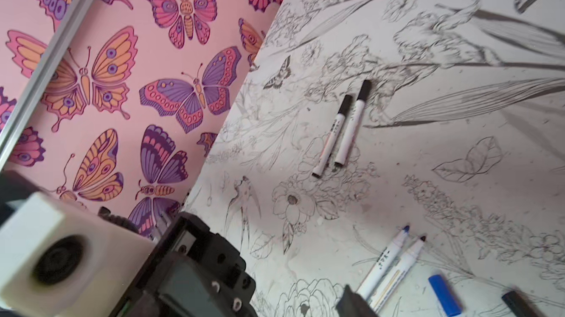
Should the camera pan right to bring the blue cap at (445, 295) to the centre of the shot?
Yes

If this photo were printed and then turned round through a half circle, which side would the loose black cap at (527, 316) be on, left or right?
Left

